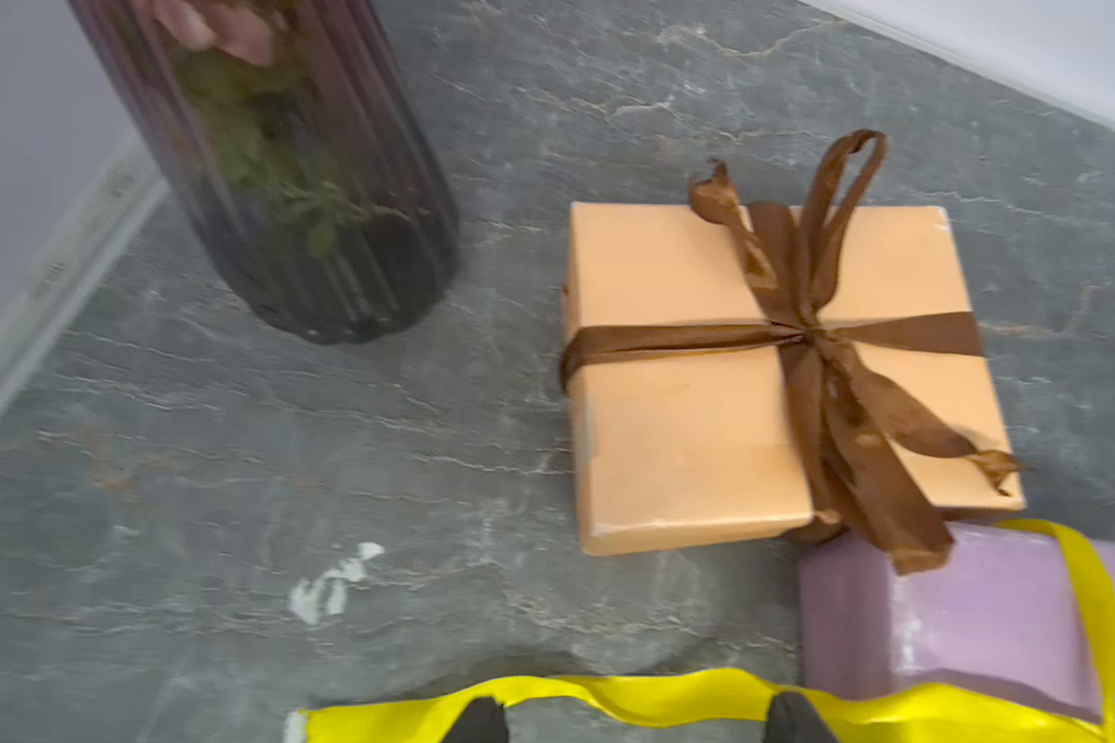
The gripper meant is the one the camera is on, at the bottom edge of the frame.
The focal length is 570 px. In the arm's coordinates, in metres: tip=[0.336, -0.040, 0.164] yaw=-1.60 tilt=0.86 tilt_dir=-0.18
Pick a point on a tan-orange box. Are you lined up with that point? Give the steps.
Tan-orange box: at (681, 403)
Spot straight below the gripper: (559, 682)
Error right in the picture ~ 0.037 m
Error up in the picture ~ 0.092 m
Picture right, in the arm's axes = (cos(yaw), sin(yaw)) = (cos(-1.60), sin(-1.60)) = (-0.029, -1.000)
Picture up, in the arm's axes = (-sin(yaw), cos(yaw)) = (1.000, -0.029)
Move = error right * picture right + error up * picture up = 0.037 * (-0.029, -1.000) + 0.092 * (1.000, -0.029) = (0.091, -0.040) m
Goal = tip + move = (0.336, -0.040) + (0.091, -0.040) = (0.427, -0.080) m
Distance to move = sqrt(0.091**2 + (-0.040)**2) = 0.099 m
Lined up (within 0.02 m)? 0.099 >= 0.02, so no
